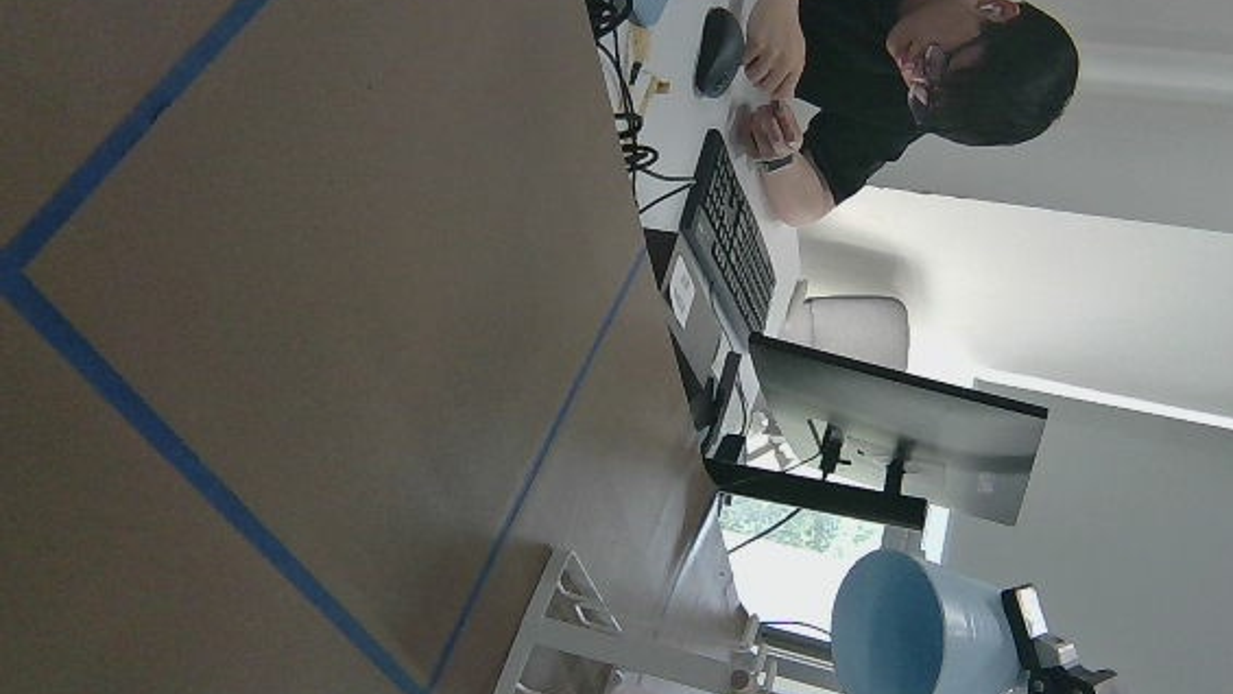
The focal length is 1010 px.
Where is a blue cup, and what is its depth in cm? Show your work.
Location: (919, 633)
Opposite edges: (833, 654), (1003, 612)
Size in the image = √((1003 - 833)² + (654 - 612)²) = 175 px
Physical size ≈ 10.1 cm
Depth = focal length × physical size / size in the image = 1010 × 10.1 / 175 = 58.3 cm
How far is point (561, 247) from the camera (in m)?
0.711
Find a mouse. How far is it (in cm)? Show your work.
Location: (721, 49)
Opposite edges: (711, 97), (728, 12)
Size in the image = √((728 - 711)² + (97 - 12)²) = 87 px
Physical size ≈ 10.1 cm
Depth = focal length × physical size / size in the image = 1010 × 10.1 / 87 = 117.3 cm
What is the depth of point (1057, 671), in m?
0.522
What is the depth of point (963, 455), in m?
1.172
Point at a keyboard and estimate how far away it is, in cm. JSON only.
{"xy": [721, 228], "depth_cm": 132.6}
